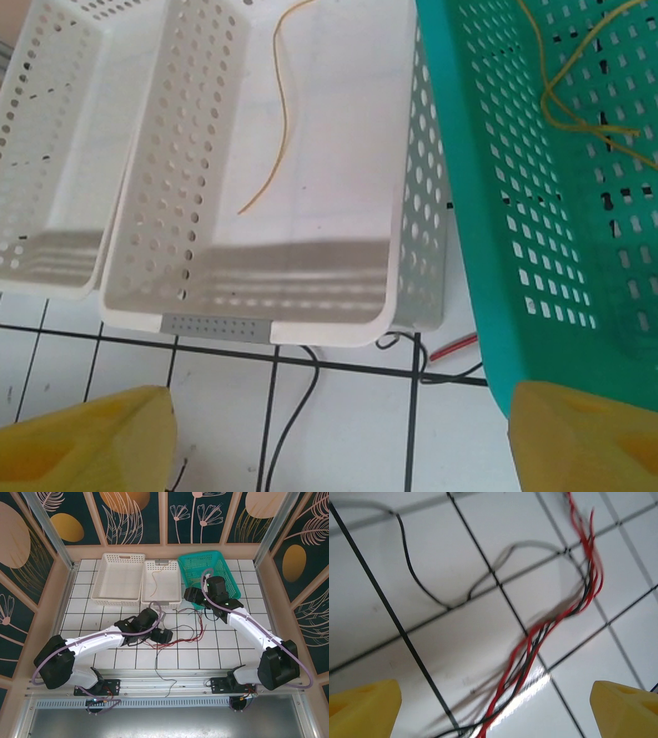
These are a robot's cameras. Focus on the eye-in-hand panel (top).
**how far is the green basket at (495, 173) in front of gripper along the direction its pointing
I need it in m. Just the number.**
0.111

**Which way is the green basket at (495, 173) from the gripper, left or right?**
right

